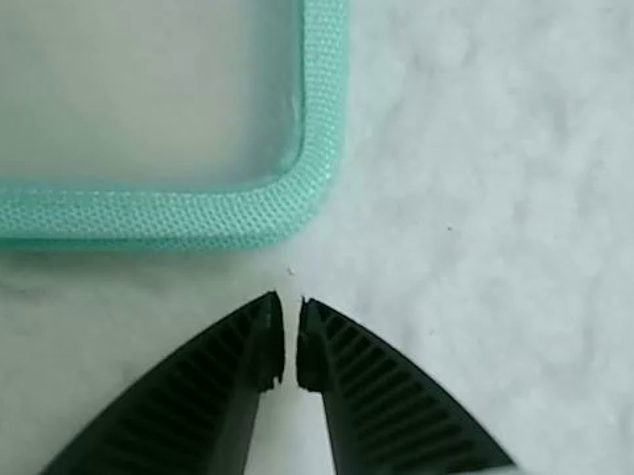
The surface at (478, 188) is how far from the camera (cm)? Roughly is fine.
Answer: About 16 centimeters
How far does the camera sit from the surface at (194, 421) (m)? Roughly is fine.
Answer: About 0.10 meters
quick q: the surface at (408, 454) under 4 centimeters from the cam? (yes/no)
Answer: No
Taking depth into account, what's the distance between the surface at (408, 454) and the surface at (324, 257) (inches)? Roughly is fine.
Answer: About 3 inches
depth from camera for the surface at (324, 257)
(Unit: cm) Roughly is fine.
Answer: About 16 centimeters
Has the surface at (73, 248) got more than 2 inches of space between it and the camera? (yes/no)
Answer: Yes
